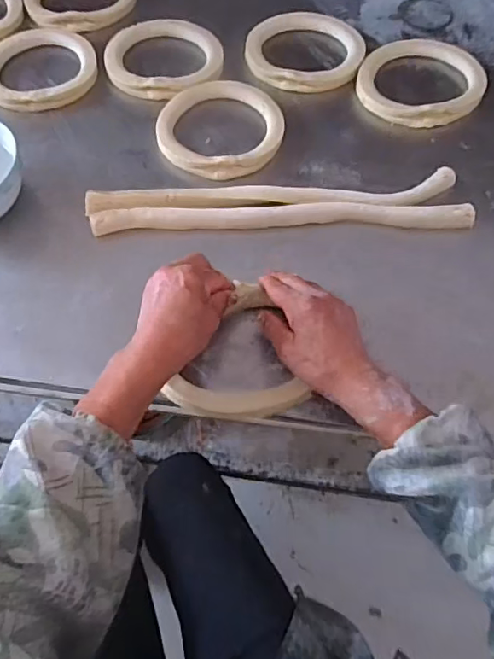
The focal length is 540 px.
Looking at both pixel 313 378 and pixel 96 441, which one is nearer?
pixel 96 441

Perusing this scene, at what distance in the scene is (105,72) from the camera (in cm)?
75.0

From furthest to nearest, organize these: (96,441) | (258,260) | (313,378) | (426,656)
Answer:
(426,656), (258,260), (313,378), (96,441)

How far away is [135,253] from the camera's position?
60.1 centimetres

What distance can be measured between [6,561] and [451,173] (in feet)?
1.977

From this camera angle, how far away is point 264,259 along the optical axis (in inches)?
23.42

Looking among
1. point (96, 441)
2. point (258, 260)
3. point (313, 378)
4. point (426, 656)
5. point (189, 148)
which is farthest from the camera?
point (426, 656)

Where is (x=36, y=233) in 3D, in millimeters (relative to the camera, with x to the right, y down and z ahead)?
(-256, -117, 626)

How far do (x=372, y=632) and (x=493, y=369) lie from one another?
2.776 feet

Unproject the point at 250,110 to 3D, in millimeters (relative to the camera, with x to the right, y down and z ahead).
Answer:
(4, -297, 709)

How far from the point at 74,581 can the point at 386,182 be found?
0.546 meters

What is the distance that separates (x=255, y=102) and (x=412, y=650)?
1074 mm

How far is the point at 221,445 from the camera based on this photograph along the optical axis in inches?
48.47

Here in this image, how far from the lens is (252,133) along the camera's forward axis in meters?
0.698

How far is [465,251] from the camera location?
2.074 feet

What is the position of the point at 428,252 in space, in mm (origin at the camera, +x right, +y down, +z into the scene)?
(205, -91, 633)

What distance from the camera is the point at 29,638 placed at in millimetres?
353

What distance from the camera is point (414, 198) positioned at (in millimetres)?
656

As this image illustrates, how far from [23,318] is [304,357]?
304mm

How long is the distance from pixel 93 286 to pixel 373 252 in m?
0.317

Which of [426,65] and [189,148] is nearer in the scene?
[189,148]

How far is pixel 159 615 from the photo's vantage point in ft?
2.350

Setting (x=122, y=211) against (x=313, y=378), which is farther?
(x=122, y=211)
